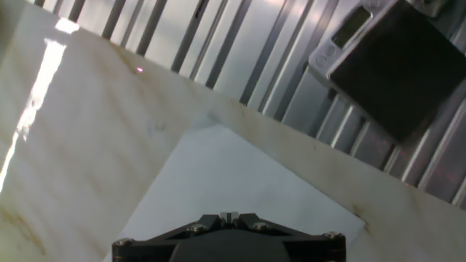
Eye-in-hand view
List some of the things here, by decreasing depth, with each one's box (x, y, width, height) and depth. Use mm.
- white paper sheet: [120, 116, 245, 130], 351 mm
- ribbed metal panel: [28, 0, 438, 209], 341 mm

